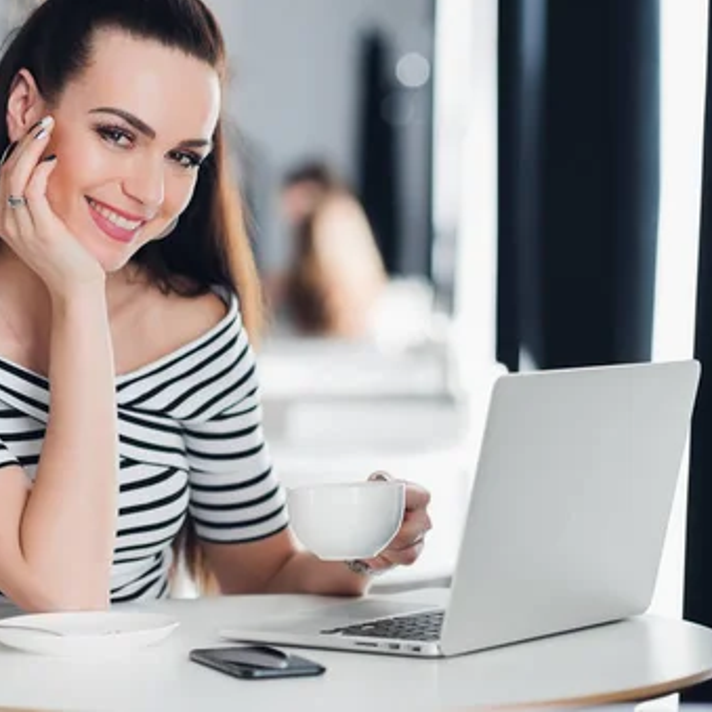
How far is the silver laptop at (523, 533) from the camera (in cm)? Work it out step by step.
Opposite edges: (225, 635), (650, 605)
Actual size ≈ 34.8 cm
Apparent size = √((650 - 225)² + (635 - 605)²) = 426 px
Focal length ≈ 1700 px
Depth = focal length × actual size / apparent size = 1700 × 34.8 / 426 = 138.9 cm
